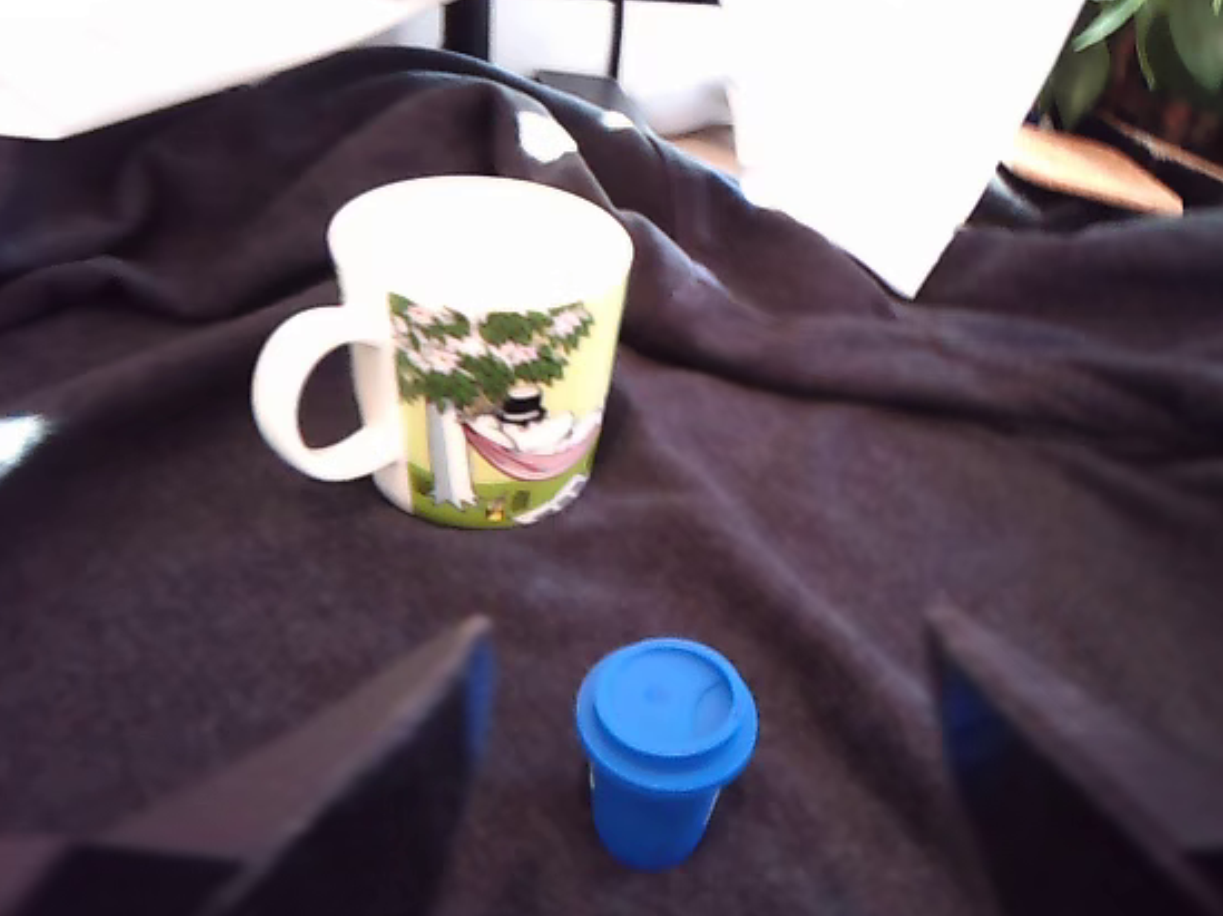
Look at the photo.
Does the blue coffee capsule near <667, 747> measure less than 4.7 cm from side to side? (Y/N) Y
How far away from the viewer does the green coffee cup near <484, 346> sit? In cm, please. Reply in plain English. Approximately 25.6 cm.
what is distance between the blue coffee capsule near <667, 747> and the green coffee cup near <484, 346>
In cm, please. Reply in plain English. About 11.4 cm apart.
